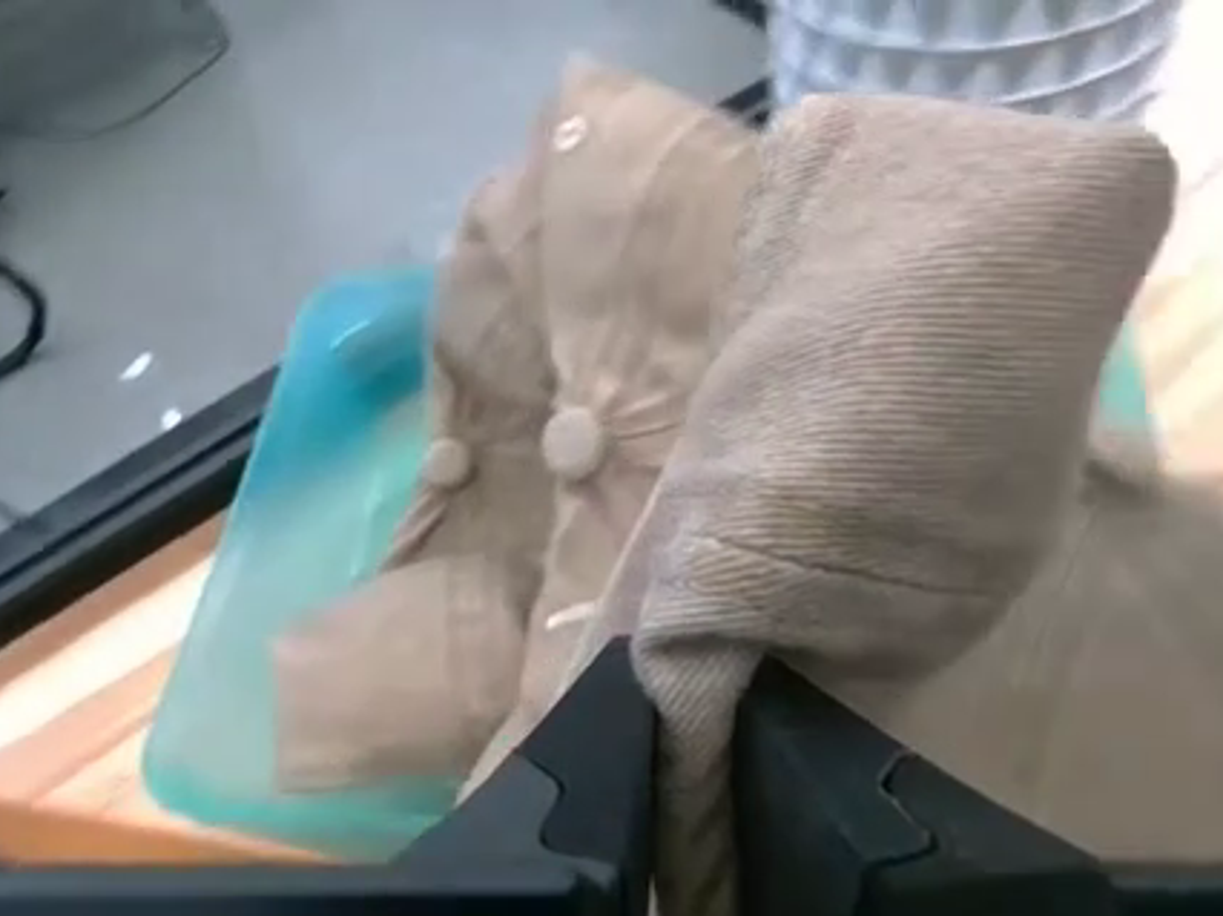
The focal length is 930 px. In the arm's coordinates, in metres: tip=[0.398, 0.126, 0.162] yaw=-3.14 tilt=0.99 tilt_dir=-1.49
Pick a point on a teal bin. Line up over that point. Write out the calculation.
Teal bin: pixel (337, 458)
Spot straight below the gripper: (688, 688)
Error right in the image ≈ -0.131 m
Error up in the image ≈ 0.181 m
Image right, in the arm's axes = (cos(yaw), sin(yaw)) = (cos(-3.14), sin(-3.14)) = (-1.000, -0.002)
Image up, in the arm's axes = (-sin(yaw), cos(yaw)) = (0.002, -1.000)
Move = error right * image right + error up * image up = -0.131 * (-1.000, -0.002) + 0.181 * (0.002, -1.000) = (0.131, -0.181) m
Target = tip + move = (0.398, 0.126) + (0.131, -0.181) = (0.529, -0.055) m
Length of the move = sqrt(0.131^2 + (-0.181)^2) = 0.223 m
Lined up to begin with (within 0.02 m)? 0.223 >= 0.02, so no
